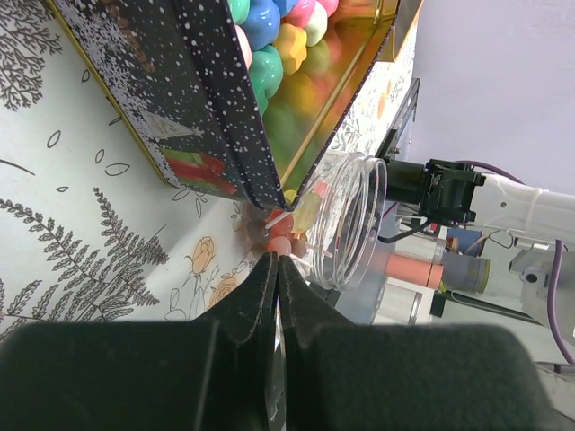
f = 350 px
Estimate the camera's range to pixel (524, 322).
274.7 centimeters.
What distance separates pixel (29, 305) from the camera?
10.4 centimeters.
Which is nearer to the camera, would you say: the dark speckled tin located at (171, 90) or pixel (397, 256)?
The dark speckled tin located at (171, 90).
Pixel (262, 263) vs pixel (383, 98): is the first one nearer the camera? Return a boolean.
True
